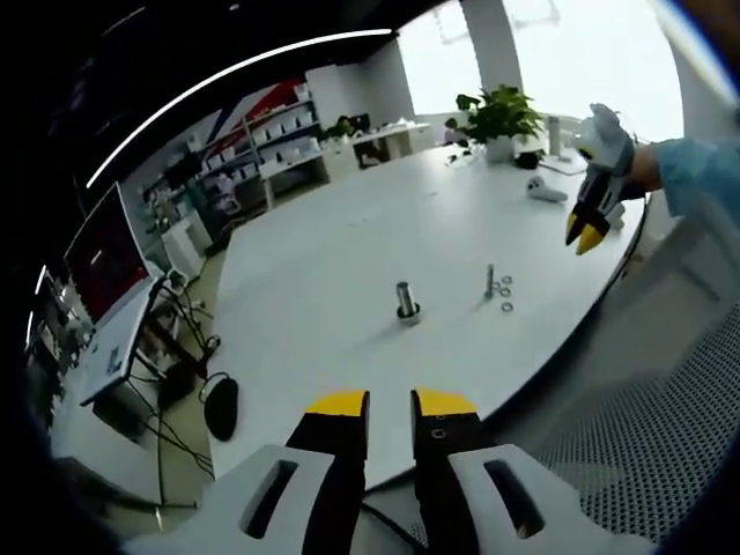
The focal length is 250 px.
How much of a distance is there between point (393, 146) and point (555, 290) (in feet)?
12.751

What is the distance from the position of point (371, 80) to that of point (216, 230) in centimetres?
443.8

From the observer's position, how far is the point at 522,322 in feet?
1.051

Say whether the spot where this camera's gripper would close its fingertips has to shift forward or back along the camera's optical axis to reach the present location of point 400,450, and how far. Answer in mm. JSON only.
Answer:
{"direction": "forward", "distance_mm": 111}

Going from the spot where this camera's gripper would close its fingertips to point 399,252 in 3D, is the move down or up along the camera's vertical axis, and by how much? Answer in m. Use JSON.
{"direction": "up", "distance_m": 0.115}

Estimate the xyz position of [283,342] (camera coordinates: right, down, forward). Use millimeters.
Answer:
(-184, 109, 408)

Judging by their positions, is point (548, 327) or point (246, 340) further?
point (246, 340)

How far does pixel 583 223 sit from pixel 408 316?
0.308 m

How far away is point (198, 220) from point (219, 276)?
1.426 meters

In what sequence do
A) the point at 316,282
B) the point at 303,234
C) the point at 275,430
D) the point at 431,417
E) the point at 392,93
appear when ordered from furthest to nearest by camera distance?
1. the point at 392,93
2. the point at 303,234
3. the point at 316,282
4. the point at 275,430
5. the point at 431,417

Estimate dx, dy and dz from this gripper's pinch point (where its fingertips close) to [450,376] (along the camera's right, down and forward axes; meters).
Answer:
(0.086, 0.071, 0.168)

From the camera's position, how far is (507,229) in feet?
1.662

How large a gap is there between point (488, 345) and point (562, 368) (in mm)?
117

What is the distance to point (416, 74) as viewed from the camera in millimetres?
3053

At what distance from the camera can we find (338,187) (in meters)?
1.070

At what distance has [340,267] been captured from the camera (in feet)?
1.780

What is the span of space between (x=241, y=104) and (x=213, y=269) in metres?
3.852

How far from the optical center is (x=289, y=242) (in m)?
0.728

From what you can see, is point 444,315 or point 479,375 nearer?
point 479,375

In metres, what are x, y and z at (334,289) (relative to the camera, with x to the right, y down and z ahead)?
(-0.102, 0.015, 0.486)

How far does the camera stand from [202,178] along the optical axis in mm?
3891

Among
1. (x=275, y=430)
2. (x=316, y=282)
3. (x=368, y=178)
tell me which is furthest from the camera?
(x=368, y=178)

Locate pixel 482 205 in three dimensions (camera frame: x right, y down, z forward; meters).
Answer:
(0.269, -0.213, 0.619)

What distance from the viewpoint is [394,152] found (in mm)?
3597

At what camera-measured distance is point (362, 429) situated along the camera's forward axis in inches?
3.14

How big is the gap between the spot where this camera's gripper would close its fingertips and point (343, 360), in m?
0.246

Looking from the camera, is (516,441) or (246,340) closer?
(516,441)
